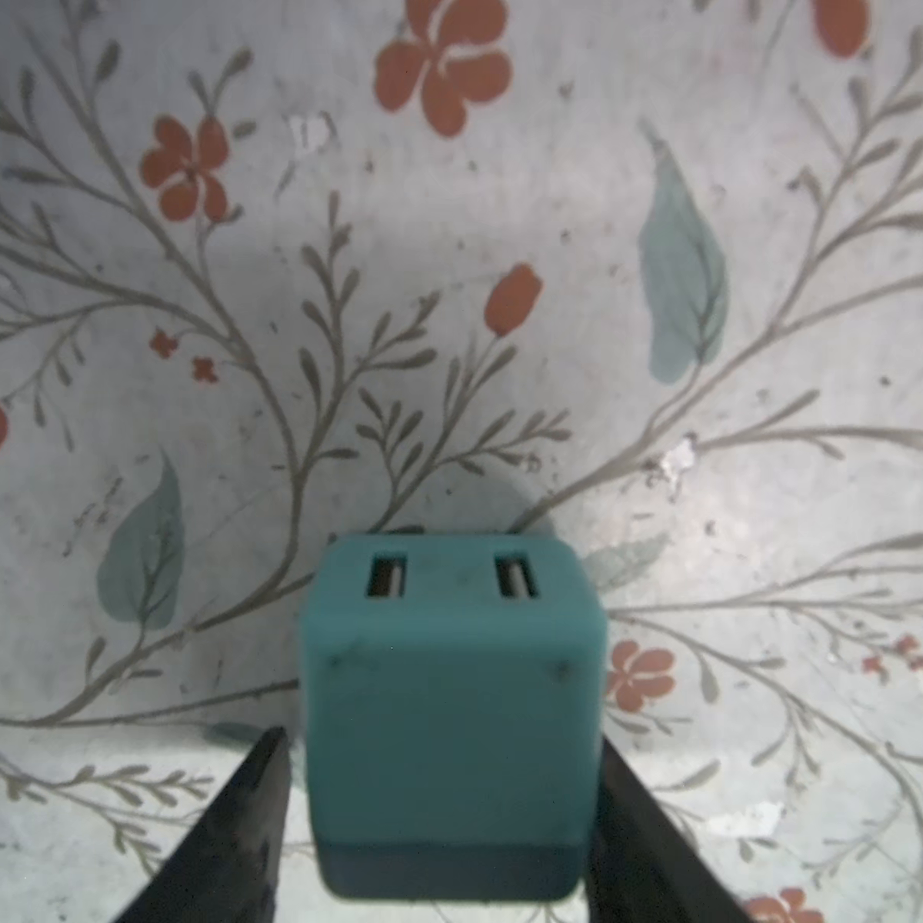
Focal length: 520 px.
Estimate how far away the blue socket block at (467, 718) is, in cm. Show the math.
Physical size ~ 3.8 cm
Edge pixels: (305, 718), (599, 718)
Size in pixels = 599 - 305 = 294 px
Depth = focal length * physical size / size in pixels = 520 * 3.8 / 294 = 6.7 cm
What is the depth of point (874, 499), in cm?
8.3
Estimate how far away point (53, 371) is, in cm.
7.9
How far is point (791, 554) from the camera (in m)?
0.09
